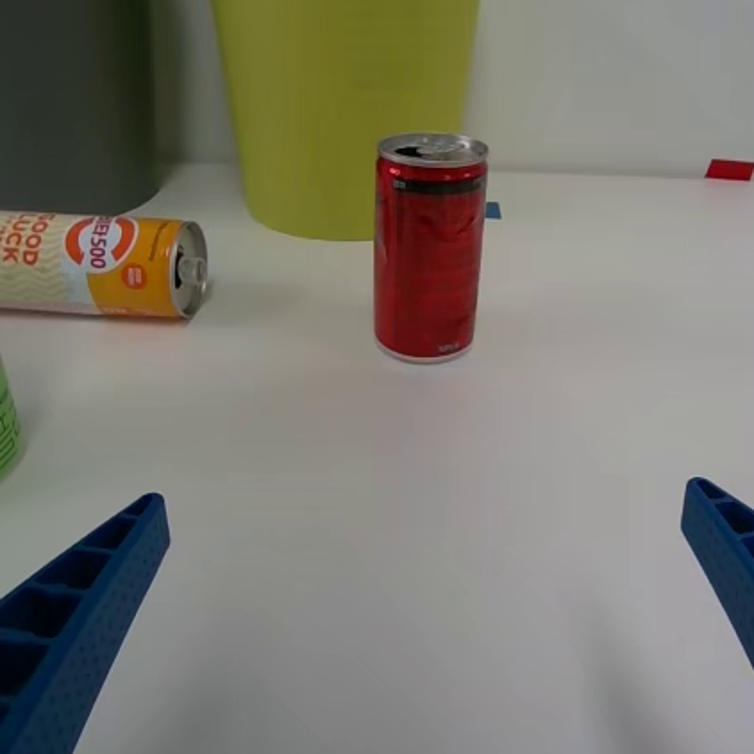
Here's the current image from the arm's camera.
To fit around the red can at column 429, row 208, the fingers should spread 4.9 cm.
